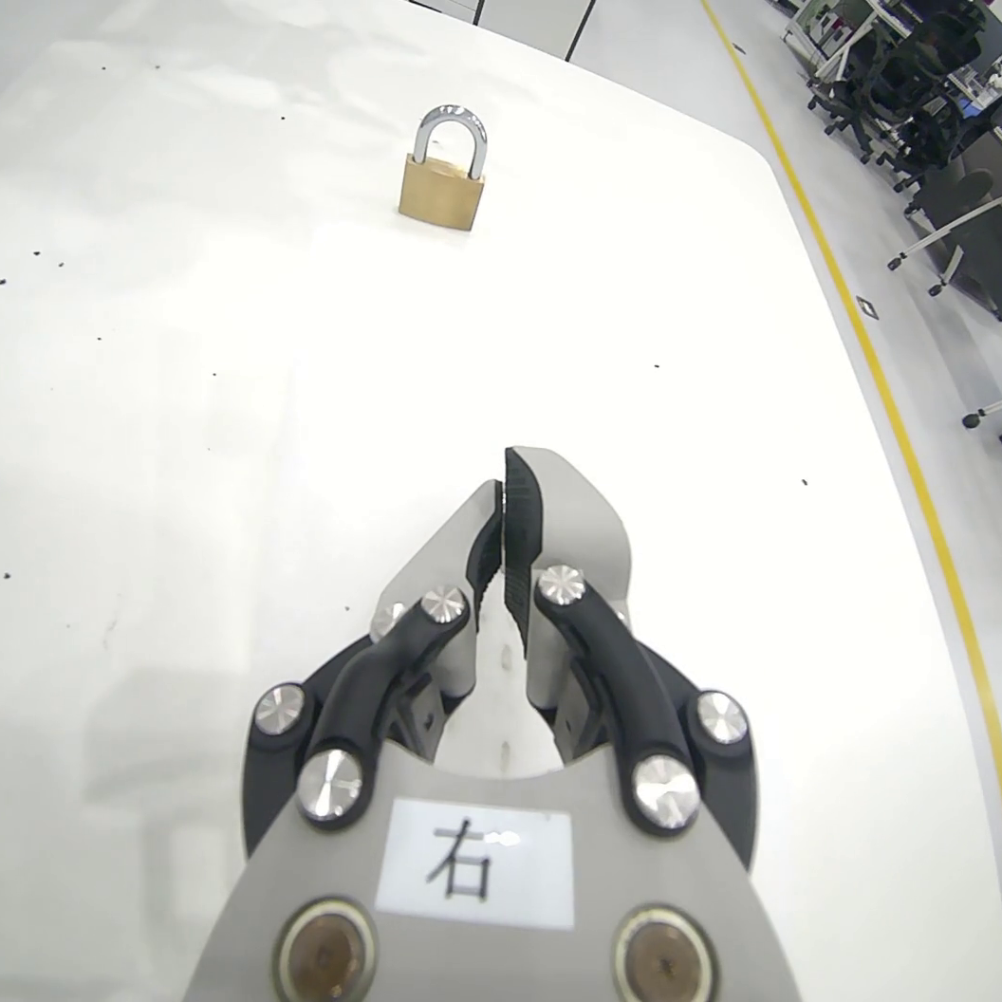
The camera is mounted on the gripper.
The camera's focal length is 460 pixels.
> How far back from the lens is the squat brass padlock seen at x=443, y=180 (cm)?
25.1 centimetres.
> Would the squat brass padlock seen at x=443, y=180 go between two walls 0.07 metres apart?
Yep.
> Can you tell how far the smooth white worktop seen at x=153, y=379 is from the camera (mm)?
185 millimetres.
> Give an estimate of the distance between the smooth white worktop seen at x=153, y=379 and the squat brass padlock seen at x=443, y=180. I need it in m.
0.184 metres.
